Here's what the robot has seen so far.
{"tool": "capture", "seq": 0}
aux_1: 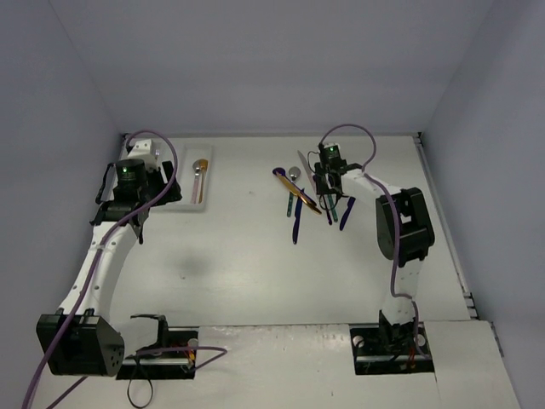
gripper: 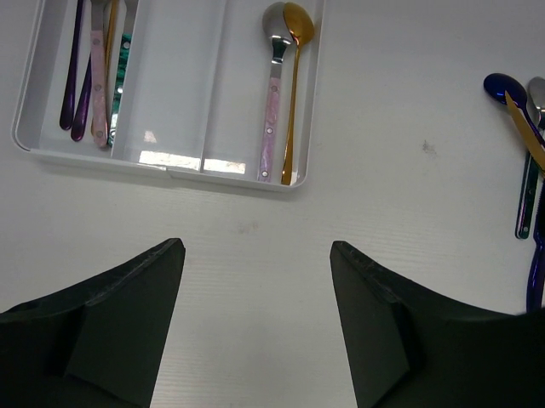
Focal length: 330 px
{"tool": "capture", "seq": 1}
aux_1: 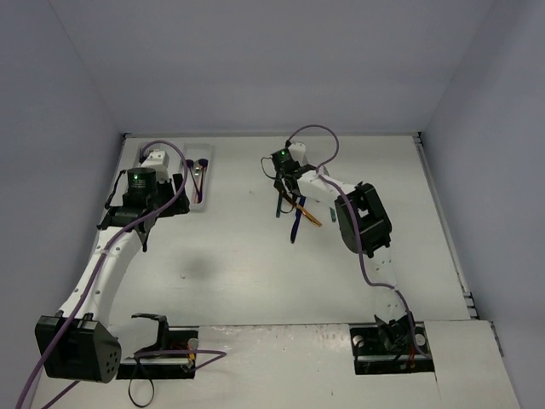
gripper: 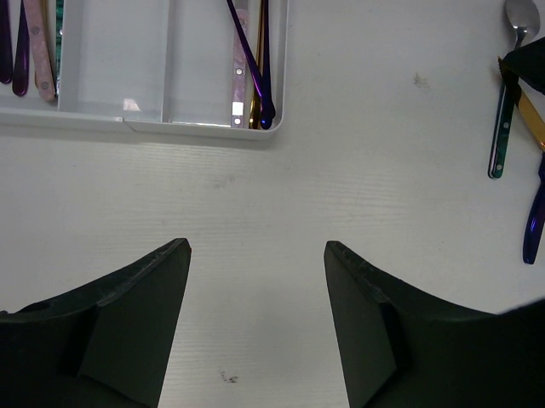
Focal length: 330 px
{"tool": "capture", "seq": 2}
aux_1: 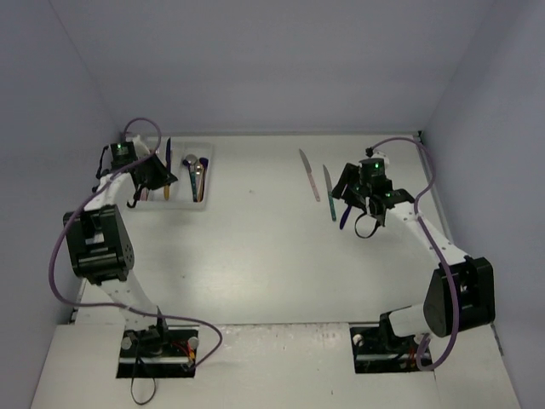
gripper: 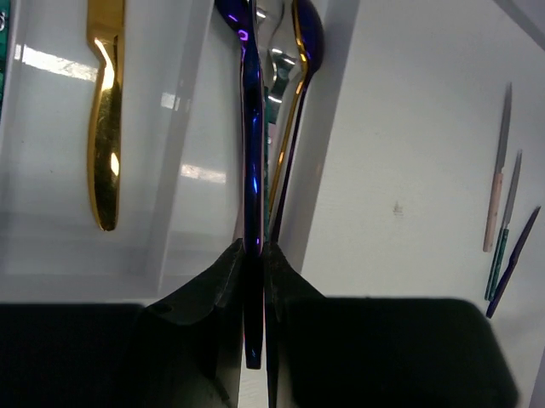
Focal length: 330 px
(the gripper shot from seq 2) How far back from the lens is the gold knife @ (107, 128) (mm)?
181 mm
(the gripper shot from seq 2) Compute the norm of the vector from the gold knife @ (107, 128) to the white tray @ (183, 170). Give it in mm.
52 mm
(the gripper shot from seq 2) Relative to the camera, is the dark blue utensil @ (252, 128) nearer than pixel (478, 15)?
yes
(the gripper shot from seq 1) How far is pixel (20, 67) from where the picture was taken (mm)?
283 mm
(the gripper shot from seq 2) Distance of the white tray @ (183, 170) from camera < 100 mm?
no
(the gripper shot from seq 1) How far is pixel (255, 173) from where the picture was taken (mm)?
321 mm
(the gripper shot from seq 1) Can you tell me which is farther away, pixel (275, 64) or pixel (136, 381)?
pixel (275, 64)
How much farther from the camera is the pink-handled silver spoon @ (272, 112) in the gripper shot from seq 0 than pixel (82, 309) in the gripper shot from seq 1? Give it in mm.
285 mm
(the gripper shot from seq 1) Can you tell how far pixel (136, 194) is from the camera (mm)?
305 mm
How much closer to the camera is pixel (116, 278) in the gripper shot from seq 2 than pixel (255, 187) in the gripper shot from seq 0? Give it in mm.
145 mm
